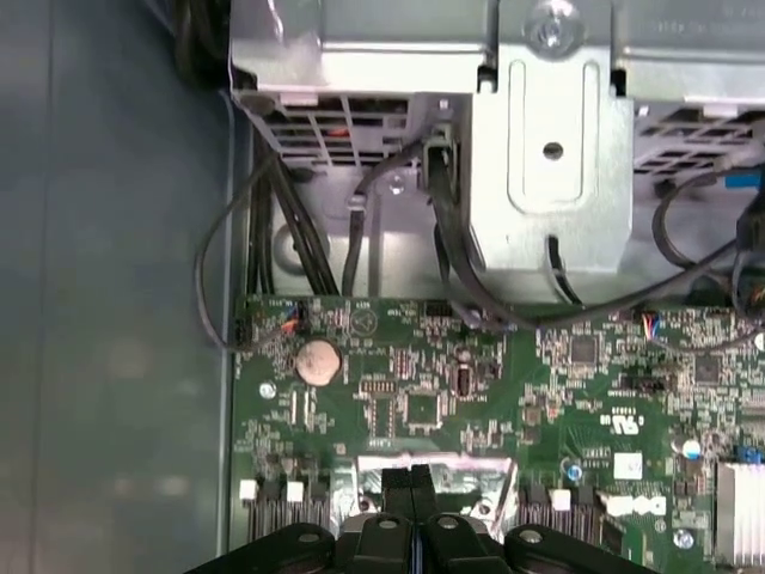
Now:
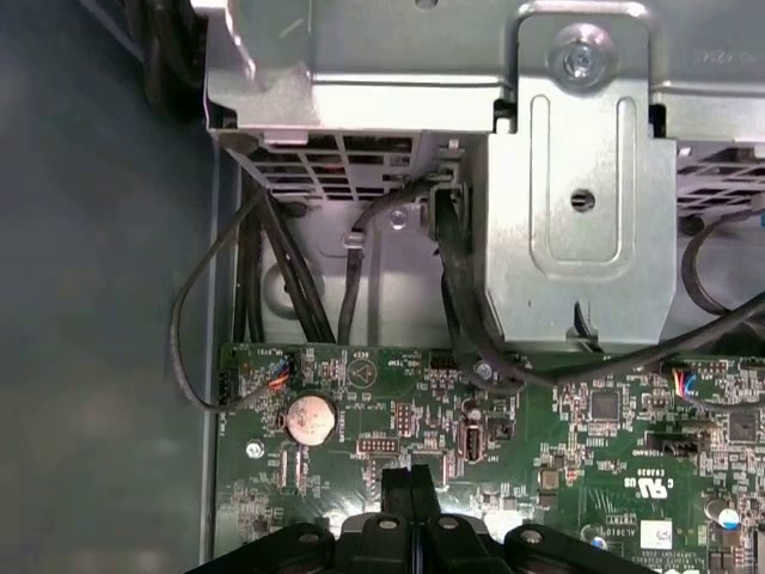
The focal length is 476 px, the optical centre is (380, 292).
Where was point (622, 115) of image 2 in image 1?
[587, 77]
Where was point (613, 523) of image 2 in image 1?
[590, 456]
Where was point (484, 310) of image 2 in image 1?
[469, 246]
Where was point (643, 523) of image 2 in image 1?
[616, 455]
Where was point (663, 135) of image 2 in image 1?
[624, 95]
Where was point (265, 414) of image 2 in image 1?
[277, 358]
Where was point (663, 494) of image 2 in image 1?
[635, 430]
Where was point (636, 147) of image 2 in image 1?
[599, 105]
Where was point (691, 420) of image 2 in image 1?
[660, 364]
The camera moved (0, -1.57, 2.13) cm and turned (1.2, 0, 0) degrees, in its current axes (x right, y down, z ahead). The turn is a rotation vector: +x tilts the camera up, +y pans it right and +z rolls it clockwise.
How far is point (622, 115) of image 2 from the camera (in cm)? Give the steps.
Match in image 1: (587, 77)
Lens distortion: small
Corrected for the turn = (587, 77) rotated by (-1.2, 0, 0) degrees = (585, 89)
Disparity in x = 585 - 622 = -37 px
Pixels from centre = 585 - 380 = 205 px
Depth = (focal length * move right - pixels from centre * move ahead) / disparity = (476 * 0 - 205 * 2.13) / (-37) = (0 - 436.65) / (-37) = -436.65 / (-37) = 11.8 cm
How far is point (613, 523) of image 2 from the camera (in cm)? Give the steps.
Match in image 1: (590, 456)
Lens distortion: small
Corrected for the turn = (590, 456) rotated by (-1.2, 0, 0) degrees = (592, 467)
Disparity in y = 467 - 523 = -56 px
Pixels from centre = 467 - 292 = 175 px
Depth = (focal length * move down - pixels from centre * move ahead) / disparity = (476 * (-1.57) - 175 * 2.13) / (-56) = (-747.32 - 372.75) / (-56) = -1120.07 / (-56) = 20.0 cm
